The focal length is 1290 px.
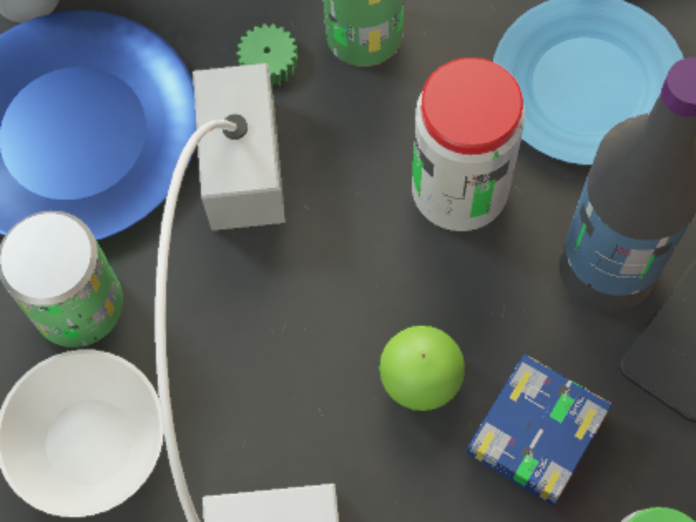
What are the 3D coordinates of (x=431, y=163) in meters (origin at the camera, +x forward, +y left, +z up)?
(0.949, -0.061, 0.071)

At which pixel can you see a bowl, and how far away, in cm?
(78, 433), 98.7 cm

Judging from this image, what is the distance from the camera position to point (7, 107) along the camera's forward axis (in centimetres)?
109.1

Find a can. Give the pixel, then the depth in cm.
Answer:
(60, 278), 92.0 cm

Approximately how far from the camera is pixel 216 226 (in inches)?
41.03

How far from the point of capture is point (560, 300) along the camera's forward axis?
1.02m

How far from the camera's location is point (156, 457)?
94.4 centimetres

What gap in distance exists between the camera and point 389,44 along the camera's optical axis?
1.08 meters

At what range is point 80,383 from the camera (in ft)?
3.25

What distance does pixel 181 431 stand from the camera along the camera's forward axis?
990mm

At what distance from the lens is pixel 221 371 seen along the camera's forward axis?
100.7 cm

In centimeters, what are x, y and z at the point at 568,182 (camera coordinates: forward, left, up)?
(105.8, -17.9, 6.4)
